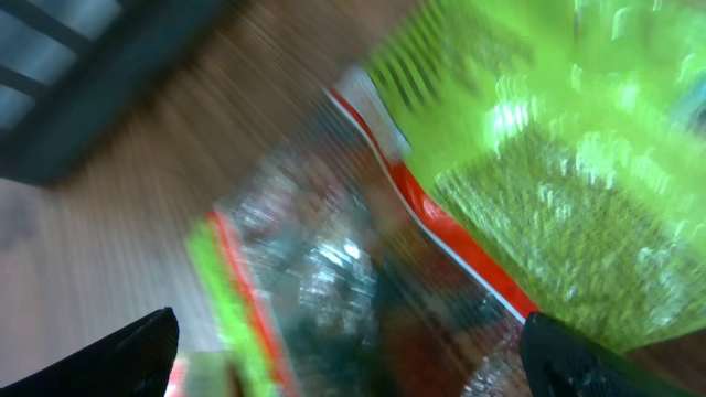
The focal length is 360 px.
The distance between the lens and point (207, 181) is 18.5 cm.
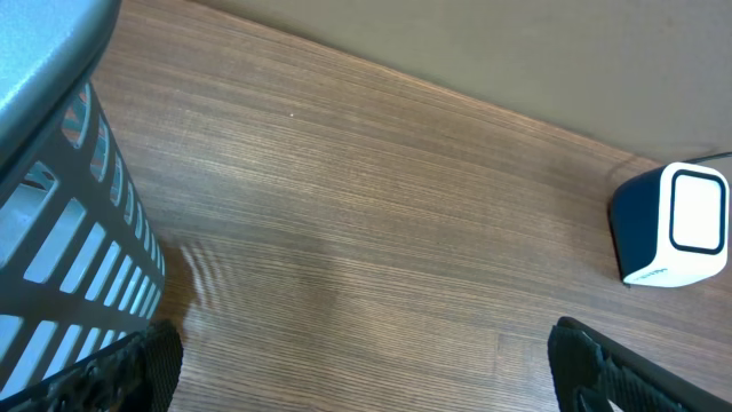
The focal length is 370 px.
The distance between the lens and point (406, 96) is 44.6 cm.
